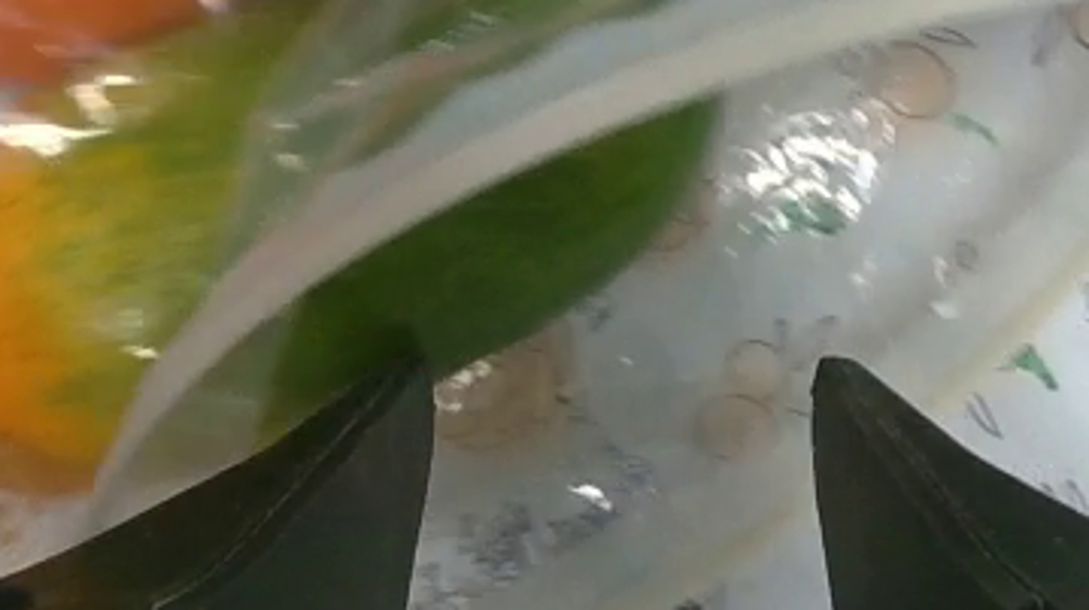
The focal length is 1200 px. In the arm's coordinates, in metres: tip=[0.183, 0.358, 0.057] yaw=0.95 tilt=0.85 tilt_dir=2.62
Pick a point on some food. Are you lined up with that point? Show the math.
Food: at (10, 298)
Going straight down, the gripper lands at: (653, 347)
Offset right in the image: about -0.069 m
Offset up in the image: about 0.012 m
Image right, in the arm's axes = (cos(yaw), sin(yaw)) = (cos(0.95), sin(0.95)) = (0.582, 0.813)
Image up, in the arm's axes = (-sin(yaw), cos(yaw)) = (-0.813, 0.582)
Move = offset right * image right + offset up * image up = -0.069 * (0.582, 0.813) + 0.012 * (-0.813, 0.582) = (-0.050, -0.049) m
Target = tip + move = (0.183, 0.358) + (-0.050, -0.049) = (0.133, 0.309) m
Length of the move = sqrt((-0.050)^2 + (-0.049)^2) = 0.070 m
Lined up (within 0.02 m)? 0.070 >= 0.02, so no
